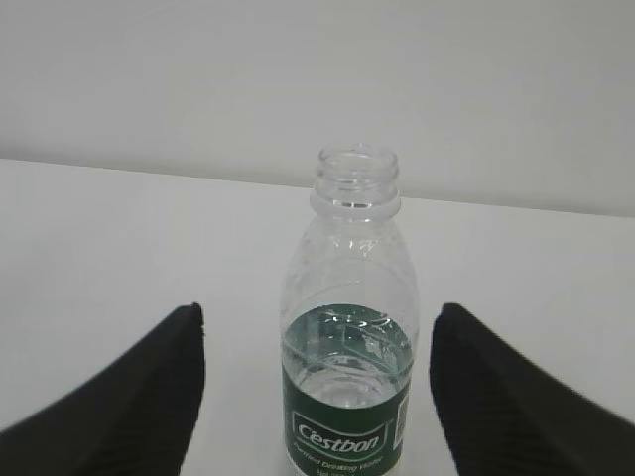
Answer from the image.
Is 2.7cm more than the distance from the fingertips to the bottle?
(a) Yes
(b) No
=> b
